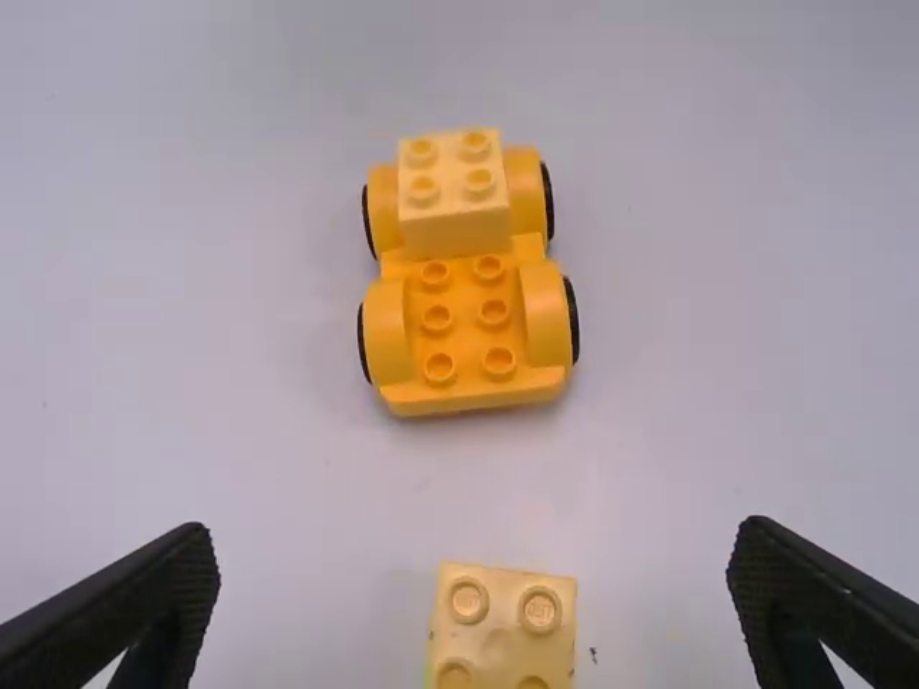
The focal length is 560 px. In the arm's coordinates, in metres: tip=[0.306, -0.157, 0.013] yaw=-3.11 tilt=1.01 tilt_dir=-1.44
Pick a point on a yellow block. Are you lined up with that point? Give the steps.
Yellow block: pixel (503, 623)
Going straight down, the gripper lands at: (496, 584)
Offset right in the image ≈ 0.001 m
Offset up in the image ≈ -0.008 m
Image right, in the arm's axes = (cos(yaw), sin(yaw)) = (cos(-3.11), sin(-3.11)) = (-1.000, -0.032)
Image up, in the arm's axes = (-sin(yaw), cos(yaw)) = (0.032, -1.000)
Move = offset right × image right + offset up × image up = 0.001 × (-1.000, -0.032) + (-0.008) × (0.032, -1.000) = (-0.001, 0.008) m
Goal = tip + move = (0.306, -0.157) + (-0.001, 0.008) = (0.305, -0.149) m
Distance to move = √((-0.001)² + 0.008²) = 0.008 m
Lined up (within 0.02 m)? 0.008 < 0.02, so yes
